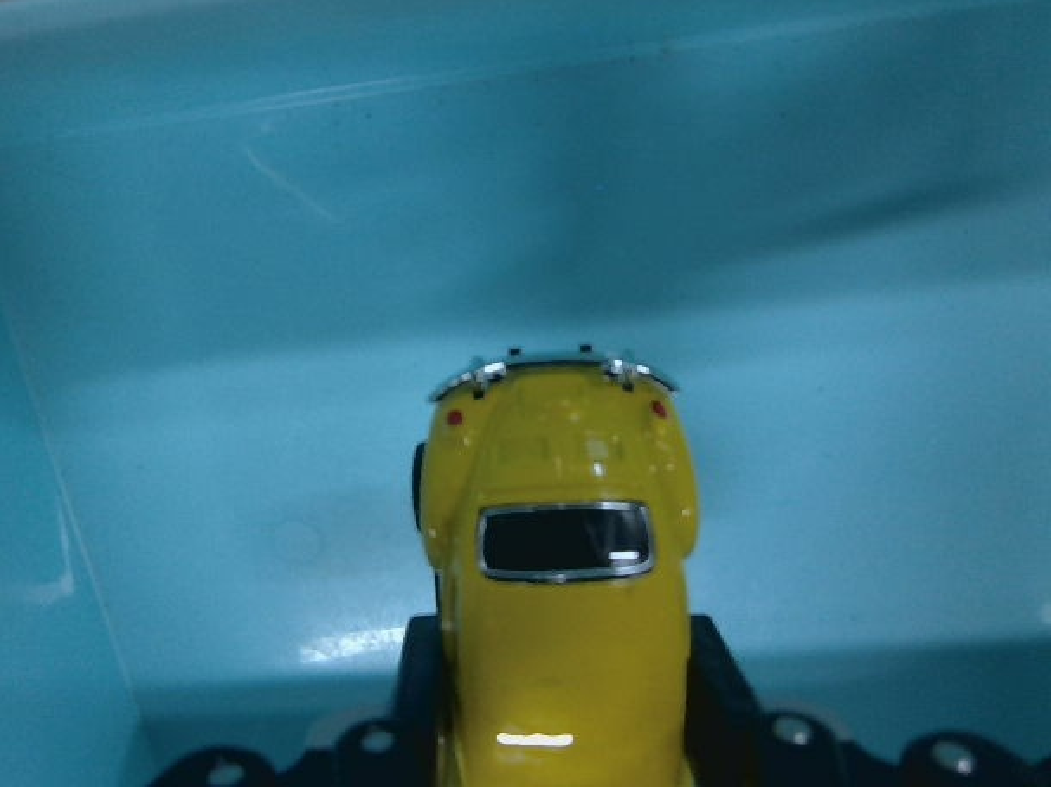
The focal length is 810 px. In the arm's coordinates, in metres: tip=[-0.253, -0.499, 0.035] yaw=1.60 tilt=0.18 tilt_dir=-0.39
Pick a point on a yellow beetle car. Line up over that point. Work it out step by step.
Yellow beetle car: pixel (556, 485)
Where the gripper would land: (560, 532)
Gap right in the picture ≈ -0.001 m
Gap up in the picture ≈ 0.047 m
Picture right, in the arm's axes = (cos(yaw), sin(yaw)) = (cos(1.60), sin(1.60)) = (-0.029, 1.000)
Picture up, in the arm's axes = (-sin(yaw), cos(yaw)) = (-1.000, -0.029)
Move = gap right * picture right + gap up * picture up = -0.001 * (-0.029, 1.000) + 0.047 * (-1.000, -0.029) = (-0.047, -0.002) m
Goal = tip + move = (-0.253, -0.499) + (-0.047, -0.002) = (-0.300, -0.501) m
Length of the move = sqrt((-0.047)^2 + (-0.002)^2) = 0.047 m
Lined up before moving (within 0.02 m)? 0.047 >= 0.02, so no
